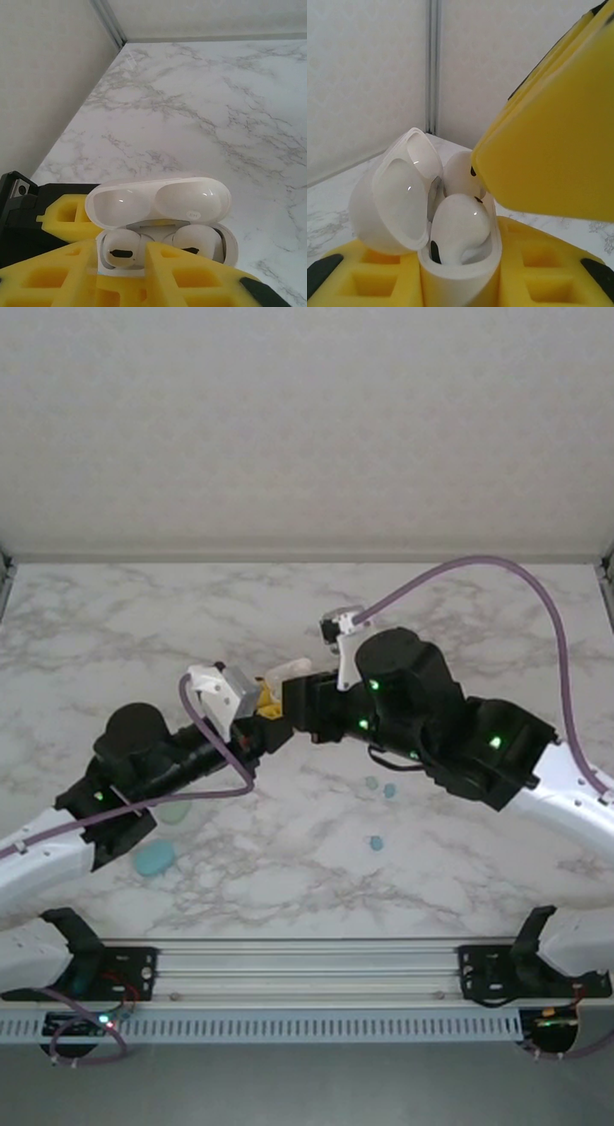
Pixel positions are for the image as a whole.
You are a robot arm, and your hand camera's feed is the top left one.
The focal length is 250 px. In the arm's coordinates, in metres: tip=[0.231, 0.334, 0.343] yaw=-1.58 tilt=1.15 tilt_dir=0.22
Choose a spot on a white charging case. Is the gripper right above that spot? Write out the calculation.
White charging case: pixel (230, 248)
Spot straight below the gripper: (135, 259)
Gap right in the picture ~ 0.036 m
Gap up in the picture ~ 0.001 m
Picture right, in the arm's axes = (cos(yaw), sin(yaw)) = (cos(-1.58), sin(-1.58)) = (-0.009, -1.000)
Picture up, in the arm's axes = (-sin(yaw), cos(yaw)) = (1.000, -0.009)
Move = gap right * picture right + gap up * picture up = 0.036 * (-0.009, -1.000) + 0.001 * (1.000, -0.009) = (0.001, -0.036) m
New position = tip + move = (0.231, 0.334) + (0.001, -0.036) = (0.232, 0.298) m
Length of the move = sqrt(0.001**2 + (-0.036)**2) = 0.036 m
Lined up (within 0.02 m)? 0.036 >= 0.02, so no
